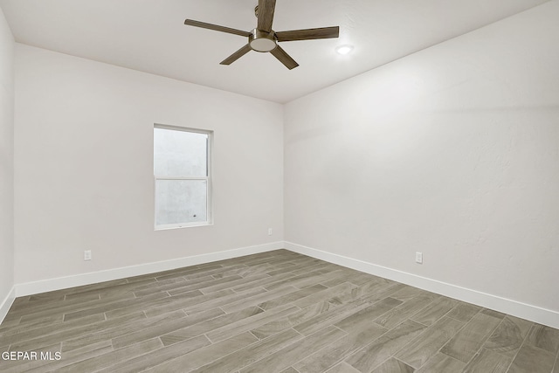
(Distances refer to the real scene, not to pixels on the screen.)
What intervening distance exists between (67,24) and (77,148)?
4.32ft

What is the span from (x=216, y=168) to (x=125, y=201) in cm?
137

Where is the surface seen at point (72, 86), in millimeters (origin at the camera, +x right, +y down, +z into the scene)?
(-2451, -1176, 3242)

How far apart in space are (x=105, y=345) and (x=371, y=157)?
3423mm

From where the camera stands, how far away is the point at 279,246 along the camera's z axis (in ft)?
16.8

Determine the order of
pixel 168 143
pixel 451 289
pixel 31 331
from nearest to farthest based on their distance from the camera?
1. pixel 31 331
2. pixel 451 289
3. pixel 168 143

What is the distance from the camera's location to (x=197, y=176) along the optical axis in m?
4.31

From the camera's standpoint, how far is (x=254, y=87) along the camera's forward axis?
4309 mm

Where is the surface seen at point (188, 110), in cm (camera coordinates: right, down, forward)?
(-136, -113, 409)

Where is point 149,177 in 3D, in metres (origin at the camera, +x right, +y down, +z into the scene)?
(-1.78, -0.12, 3.76)

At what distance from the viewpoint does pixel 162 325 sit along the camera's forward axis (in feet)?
7.66

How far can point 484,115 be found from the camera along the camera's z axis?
8.84 ft

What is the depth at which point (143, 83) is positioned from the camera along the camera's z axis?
371 cm

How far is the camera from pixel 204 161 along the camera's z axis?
4.41 meters

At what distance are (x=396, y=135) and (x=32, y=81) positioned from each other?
13.9 feet

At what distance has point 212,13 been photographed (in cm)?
247

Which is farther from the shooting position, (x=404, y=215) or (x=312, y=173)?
(x=312, y=173)

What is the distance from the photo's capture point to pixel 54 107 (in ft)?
10.3

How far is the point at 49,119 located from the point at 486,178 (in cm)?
470

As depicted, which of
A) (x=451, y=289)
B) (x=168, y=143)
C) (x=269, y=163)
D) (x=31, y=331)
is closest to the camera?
(x=31, y=331)

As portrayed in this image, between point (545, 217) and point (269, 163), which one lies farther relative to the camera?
point (269, 163)

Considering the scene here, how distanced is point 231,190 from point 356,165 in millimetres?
2039
